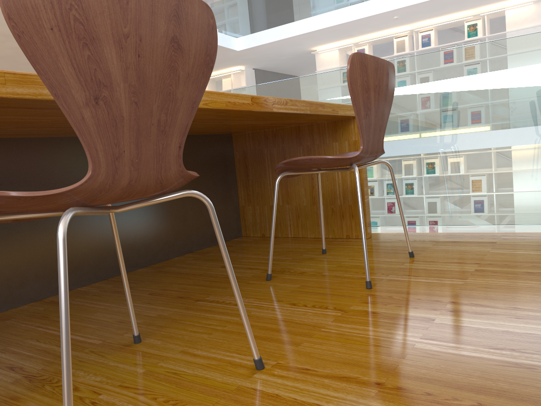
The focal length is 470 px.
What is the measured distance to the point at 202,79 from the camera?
0.83 meters

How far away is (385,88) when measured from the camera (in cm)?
154

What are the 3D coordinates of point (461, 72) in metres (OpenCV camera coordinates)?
(0.81, -0.55, 1.99)

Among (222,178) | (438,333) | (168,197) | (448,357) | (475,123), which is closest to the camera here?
(168,197)

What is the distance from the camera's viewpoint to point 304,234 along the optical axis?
7.66 feet

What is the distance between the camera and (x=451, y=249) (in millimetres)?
1787

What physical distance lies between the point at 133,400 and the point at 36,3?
2.15ft

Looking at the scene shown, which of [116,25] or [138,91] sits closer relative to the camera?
[116,25]

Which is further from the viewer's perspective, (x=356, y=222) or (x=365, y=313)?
(x=356, y=222)

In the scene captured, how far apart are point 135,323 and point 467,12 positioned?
760 cm

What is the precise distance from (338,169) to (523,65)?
3.07 feet

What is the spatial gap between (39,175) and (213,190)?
2.96 ft

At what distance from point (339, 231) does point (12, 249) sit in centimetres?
136

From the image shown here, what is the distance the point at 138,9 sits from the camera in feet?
2.25

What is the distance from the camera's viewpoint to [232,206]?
2.49 metres

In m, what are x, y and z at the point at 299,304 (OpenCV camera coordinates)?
(0.08, 0.28, 1.29)

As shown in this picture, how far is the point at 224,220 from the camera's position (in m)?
2.43

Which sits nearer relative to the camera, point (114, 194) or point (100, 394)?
point (114, 194)

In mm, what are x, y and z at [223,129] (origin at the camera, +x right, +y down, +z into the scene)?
(-208, -328, 2087)

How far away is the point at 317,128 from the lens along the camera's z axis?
2.22 meters

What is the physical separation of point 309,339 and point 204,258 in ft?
3.54

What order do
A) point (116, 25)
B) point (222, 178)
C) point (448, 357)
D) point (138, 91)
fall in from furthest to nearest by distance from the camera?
1. point (222, 178)
2. point (448, 357)
3. point (138, 91)
4. point (116, 25)

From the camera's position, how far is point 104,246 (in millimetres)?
1830
